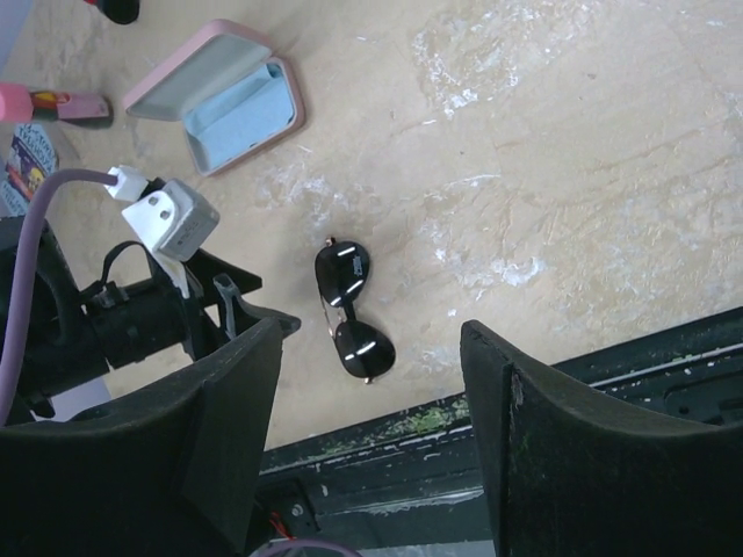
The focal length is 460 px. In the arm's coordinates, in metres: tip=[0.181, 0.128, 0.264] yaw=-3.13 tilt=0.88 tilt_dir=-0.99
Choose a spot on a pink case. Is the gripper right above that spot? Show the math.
Pink case: at (225, 51)
Spot straight below the gripper: (555, 254)
Offset right in the picture ≈ -0.276 m
Offset up in the picture ≈ 0.175 m
Picture right, in the arm's axes = (cos(yaw), sin(yaw)) = (cos(-3.13), sin(-3.13)) = (-1.000, -0.012)
Picture up, in the arm's axes = (-sin(yaw), cos(yaw)) = (0.012, -1.000)
Move = offset right × picture right + offset up × picture up = -0.276 × (-1.000, -0.012) + 0.175 × (0.012, -1.000) = (0.278, -0.172) m
Target = tip + move = (0.181, 0.128) + (0.278, -0.172) = (0.459, -0.044) m
Distance to move = √(0.278² + (-0.172)²) = 0.327 m
Lined up (within 0.02 m)? 0.327 ≥ 0.02, so no
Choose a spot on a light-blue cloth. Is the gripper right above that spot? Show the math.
Light-blue cloth: at (251, 110)
Spot straight below the gripper: (555, 254)
Offset right in the picture ≈ -0.303 m
Offset up in the picture ≈ 0.135 m
Picture right, in the arm's axes = (cos(yaw), sin(yaw)) = (cos(-3.13), sin(-3.13)) = (-1.000, -0.012)
Picture up, in the arm's axes = (-sin(yaw), cos(yaw)) = (0.012, -1.000)
Move = offset right × picture right + offset up × picture up = -0.303 × (-1.000, -0.012) + 0.135 × (0.012, -1.000) = (0.305, -0.131) m
Target = tip + move = (0.181, 0.128) + (0.305, -0.131) = (0.486, -0.003) m
Distance to move = √(0.305² + (-0.131)²) = 0.332 m
Lined up (within 0.02 m)? 0.332 ≥ 0.02, so no
